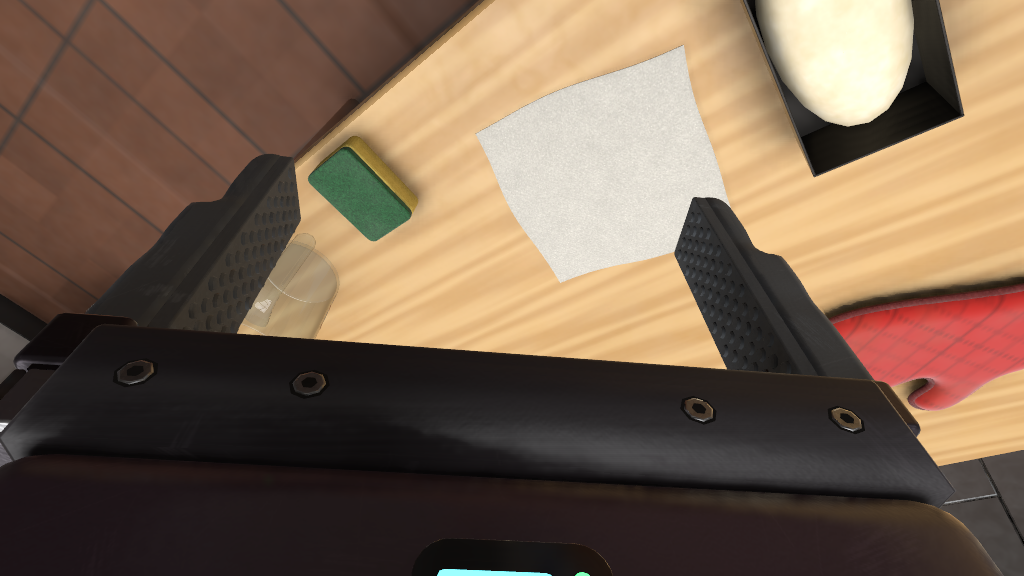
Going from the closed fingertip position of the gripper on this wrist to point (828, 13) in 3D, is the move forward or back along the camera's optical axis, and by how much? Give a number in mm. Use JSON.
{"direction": "forward", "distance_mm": 215}

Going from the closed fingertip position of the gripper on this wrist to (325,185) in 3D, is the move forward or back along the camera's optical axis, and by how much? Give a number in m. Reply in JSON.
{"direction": "forward", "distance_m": 0.404}

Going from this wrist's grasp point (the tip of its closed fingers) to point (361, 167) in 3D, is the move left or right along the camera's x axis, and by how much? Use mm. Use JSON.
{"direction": "left", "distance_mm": 141}

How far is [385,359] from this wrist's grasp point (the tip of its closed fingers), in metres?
0.094

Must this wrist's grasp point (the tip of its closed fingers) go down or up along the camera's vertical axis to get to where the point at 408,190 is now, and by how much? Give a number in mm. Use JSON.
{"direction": "up", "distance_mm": 79}

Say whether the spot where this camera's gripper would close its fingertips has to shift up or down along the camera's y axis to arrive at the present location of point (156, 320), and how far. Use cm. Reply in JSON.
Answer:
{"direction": "down", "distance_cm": 2.9}

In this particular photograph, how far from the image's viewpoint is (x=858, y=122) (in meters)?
0.436

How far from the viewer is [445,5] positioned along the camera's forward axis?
1.322 metres

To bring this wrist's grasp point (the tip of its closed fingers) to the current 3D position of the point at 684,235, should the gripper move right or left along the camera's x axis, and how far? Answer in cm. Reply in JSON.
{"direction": "right", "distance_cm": 5.5}

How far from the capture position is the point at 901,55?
393 mm

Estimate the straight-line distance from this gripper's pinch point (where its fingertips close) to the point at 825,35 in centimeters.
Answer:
34.9

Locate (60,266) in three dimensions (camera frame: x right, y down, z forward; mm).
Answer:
(-1750, -83, 2176)

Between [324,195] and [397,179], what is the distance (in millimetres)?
76

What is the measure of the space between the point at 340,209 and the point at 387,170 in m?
0.065

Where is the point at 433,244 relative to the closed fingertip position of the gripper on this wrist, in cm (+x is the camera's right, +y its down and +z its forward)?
(-8.4, -2.6, 47.3)

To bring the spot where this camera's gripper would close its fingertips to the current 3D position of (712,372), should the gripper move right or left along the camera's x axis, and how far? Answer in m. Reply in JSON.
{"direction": "right", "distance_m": 0.034}

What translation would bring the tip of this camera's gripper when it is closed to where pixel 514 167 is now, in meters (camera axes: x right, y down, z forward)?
(0.007, -0.096, 0.391)

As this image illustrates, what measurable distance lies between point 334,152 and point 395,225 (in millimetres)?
93

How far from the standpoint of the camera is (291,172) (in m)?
0.149

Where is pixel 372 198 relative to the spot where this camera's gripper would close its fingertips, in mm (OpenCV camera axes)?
(-136, -67, 405)
